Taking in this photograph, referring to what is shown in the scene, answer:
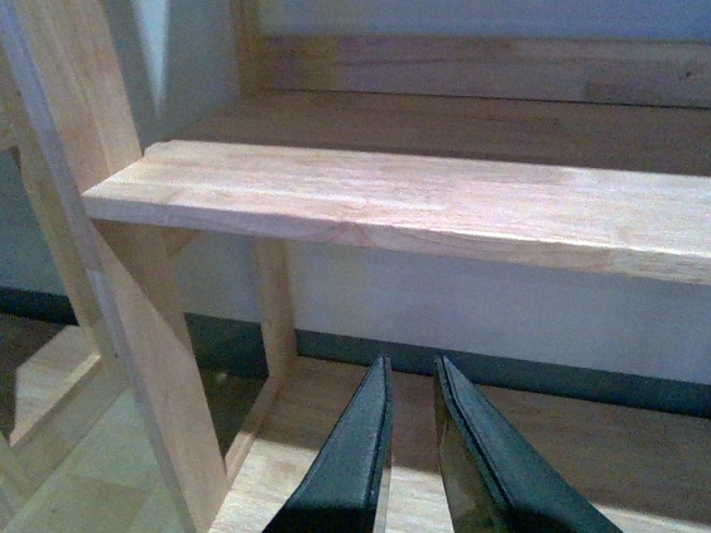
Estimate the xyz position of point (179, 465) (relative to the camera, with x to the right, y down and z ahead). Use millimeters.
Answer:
(-163, 185, 469)

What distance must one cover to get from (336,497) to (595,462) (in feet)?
2.114

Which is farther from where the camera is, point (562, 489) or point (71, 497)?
point (71, 497)

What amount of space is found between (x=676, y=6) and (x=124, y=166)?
0.490 meters

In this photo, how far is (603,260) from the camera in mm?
250

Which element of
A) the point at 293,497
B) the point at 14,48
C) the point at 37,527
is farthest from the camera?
the point at 37,527

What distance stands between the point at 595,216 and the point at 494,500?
0.245 metres

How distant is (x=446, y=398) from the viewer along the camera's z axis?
3.37 inches

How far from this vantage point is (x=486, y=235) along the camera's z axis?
26.1 centimetres

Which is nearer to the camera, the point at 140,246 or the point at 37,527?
the point at 140,246

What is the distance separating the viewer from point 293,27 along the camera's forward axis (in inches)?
21.10

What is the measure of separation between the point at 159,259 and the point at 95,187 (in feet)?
0.261

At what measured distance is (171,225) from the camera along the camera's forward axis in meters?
0.309

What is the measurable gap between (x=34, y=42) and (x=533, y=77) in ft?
1.322

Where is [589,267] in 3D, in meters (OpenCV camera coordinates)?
(0.119, 0.000, 0.253)

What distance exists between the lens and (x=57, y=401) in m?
0.714

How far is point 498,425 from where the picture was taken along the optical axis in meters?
0.078

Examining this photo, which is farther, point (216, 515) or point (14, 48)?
point (216, 515)

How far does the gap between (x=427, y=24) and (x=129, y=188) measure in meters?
0.345

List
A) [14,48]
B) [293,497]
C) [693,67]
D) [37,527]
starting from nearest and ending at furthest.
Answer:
[293,497]
[14,48]
[693,67]
[37,527]

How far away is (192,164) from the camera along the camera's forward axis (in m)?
0.355

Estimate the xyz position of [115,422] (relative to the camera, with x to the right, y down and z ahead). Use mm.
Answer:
(-364, 237, 769)

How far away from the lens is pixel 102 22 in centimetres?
31.3
